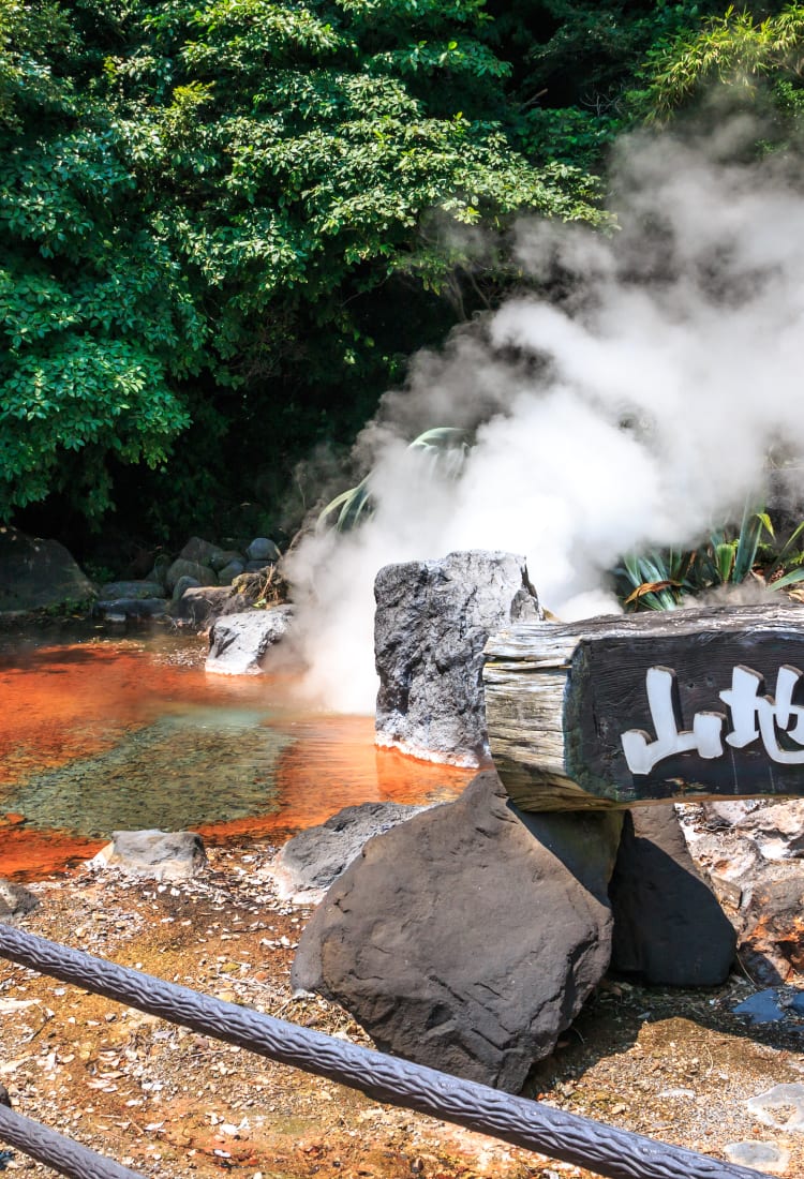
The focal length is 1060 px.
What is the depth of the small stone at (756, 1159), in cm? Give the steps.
Edge pixels: (722, 1148), (789, 1161)
True size ≈ 16.2 cm
Apparent size = √((789 − 722)² + (1161 − 1148)²) = 68 px
Depth = focal length × true size / apparent size = 1060 × 16.2 / 68 = 252.5 cm
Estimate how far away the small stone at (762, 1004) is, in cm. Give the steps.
Edge pixels: (733, 1010), (783, 1010)
True size ≈ 15.6 cm
Apparent size = 783 − 733 = 50 px
Depth = focal length × true size / apparent size = 1060 × 15.6 / 50 = 330.7 cm
